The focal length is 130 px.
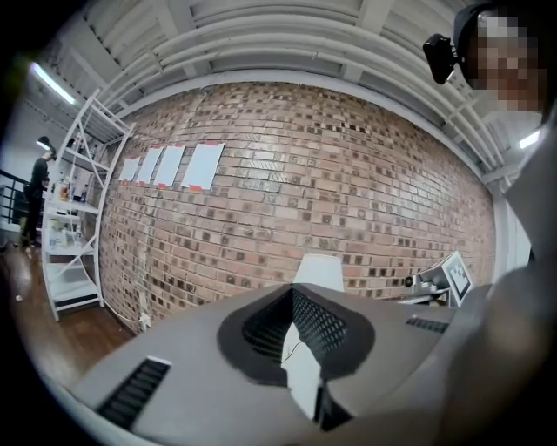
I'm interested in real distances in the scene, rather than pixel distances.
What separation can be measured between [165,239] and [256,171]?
651 mm

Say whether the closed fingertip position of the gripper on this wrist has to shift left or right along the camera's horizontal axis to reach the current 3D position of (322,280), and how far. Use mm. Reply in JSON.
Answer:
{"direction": "right", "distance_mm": 107}

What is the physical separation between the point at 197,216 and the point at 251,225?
0.310 meters

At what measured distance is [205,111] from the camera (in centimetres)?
72.0

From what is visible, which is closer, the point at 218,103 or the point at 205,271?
the point at 205,271

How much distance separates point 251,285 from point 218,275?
0.173 metres

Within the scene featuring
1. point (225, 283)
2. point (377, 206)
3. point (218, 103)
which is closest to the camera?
point (225, 283)

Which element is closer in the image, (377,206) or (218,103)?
(377,206)

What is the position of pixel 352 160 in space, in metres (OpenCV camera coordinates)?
(0.369, -0.330, 0.671)

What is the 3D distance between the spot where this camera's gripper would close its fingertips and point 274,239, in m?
0.503

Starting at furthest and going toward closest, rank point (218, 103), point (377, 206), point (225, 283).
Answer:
point (218, 103) > point (377, 206) > point (225, 283)

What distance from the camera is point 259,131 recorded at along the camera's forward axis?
2.261ft

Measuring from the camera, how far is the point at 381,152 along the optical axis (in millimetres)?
689

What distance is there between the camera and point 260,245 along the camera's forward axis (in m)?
0.602

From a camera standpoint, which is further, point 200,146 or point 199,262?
point 200,146

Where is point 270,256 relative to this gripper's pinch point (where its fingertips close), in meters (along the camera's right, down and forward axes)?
(-0.087, 0.124, 0.486)

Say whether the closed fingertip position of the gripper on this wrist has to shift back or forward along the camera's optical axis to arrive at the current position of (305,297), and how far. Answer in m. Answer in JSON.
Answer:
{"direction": "back", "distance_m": 0.020}

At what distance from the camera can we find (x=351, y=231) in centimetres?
61.5

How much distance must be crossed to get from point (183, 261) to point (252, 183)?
0.565 m

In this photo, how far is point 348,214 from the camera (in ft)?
2.055

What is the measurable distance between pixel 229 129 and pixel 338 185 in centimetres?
73.7

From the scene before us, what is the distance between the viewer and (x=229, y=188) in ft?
2.091

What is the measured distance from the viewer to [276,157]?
2.182 feet

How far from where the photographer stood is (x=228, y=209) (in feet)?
2.042

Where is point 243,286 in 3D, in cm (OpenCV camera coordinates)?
(-21.0, 32.5, 57.2)

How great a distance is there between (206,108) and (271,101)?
502 mm

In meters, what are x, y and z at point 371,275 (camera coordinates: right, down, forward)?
(0.436, 0.298, 0.584)
